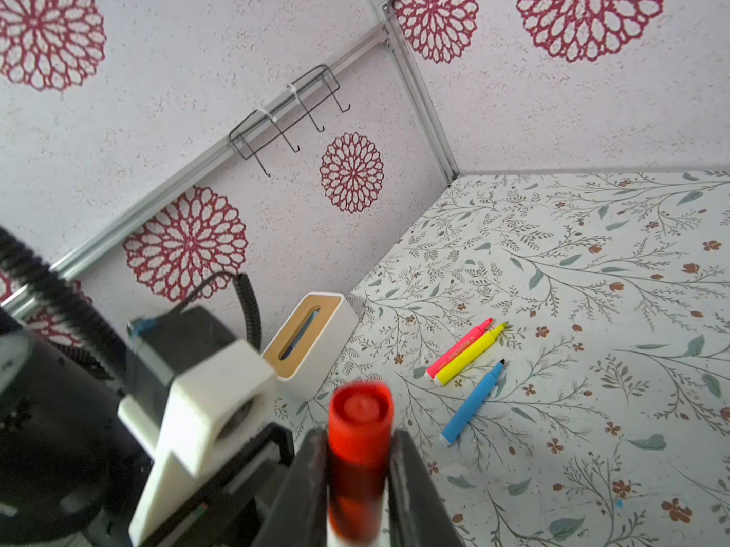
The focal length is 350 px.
How far must the arm move sideways so the gripper is aligned with the yellow pen near (487, 339)?
Right 0.18 meters.

In the wrist camera image, what side-to-side and up-down translation aligns the tool tip with the red pen cap near (360, 408)?
Right 0.00 meters, up 0.02 meters.

how far the blue pen near (481, 393) from gripper fingers
0.37 meters.

what's the forward distance to the yellow pen near (487, 339) from the fingertips along the approach axis
0.30 meters.

Give me the range from the camera to the red pen cap near (360, 408).
0.08 meters.

